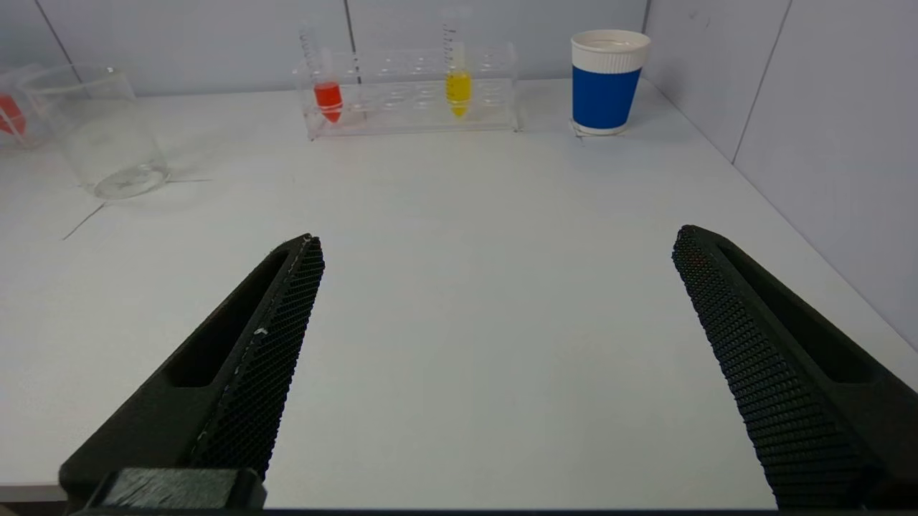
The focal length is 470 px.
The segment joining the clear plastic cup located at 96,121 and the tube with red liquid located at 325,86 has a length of 212 millimeters.
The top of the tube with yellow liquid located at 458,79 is 79 millimeters above the work surface.
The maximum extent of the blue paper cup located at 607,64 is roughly 107 millimeters.
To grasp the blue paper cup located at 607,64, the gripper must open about 63 millimeters.
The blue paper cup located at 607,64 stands 90 millimeters high.
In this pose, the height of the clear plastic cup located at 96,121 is 103 millimeters.
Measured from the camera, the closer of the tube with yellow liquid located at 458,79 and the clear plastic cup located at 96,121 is the clear plastic cup.
